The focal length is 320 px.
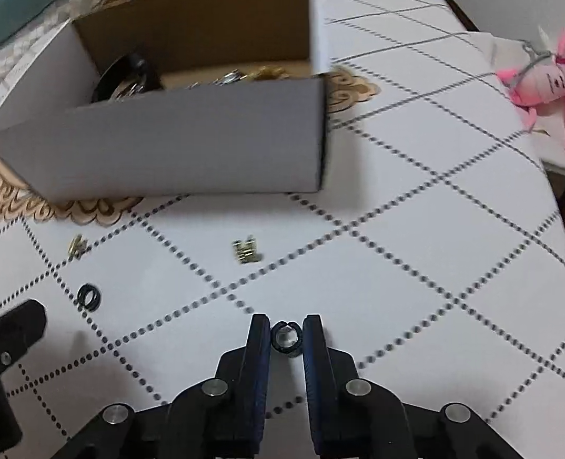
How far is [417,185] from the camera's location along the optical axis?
158 mm

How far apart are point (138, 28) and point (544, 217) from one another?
11.30 inches

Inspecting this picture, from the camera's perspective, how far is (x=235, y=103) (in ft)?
0.352

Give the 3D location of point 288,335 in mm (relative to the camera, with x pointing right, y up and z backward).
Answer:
(2, -44, -129)

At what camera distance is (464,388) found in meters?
0.112

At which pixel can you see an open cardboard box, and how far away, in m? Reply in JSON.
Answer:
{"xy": [183, 148], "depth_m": 0.129}

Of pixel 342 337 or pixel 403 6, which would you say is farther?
pixel 403 6

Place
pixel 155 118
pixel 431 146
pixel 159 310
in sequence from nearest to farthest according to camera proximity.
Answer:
pixel 155 118
pixel 159 310
pixel 431 146

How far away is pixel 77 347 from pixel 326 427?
133 mm

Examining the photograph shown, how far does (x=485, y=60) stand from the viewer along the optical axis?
0.209 meters

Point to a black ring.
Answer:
[89,296]

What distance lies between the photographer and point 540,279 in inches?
5.05

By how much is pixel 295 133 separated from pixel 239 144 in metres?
0.024

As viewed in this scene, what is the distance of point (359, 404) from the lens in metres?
0.065

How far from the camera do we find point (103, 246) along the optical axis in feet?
0.507

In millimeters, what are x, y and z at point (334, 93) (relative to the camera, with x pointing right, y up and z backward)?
(33, 87, -192)

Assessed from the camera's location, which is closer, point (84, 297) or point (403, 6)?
point (84, 297)

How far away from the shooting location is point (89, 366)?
0.126m

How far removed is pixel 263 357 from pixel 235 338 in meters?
0.043

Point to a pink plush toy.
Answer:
(551,79)
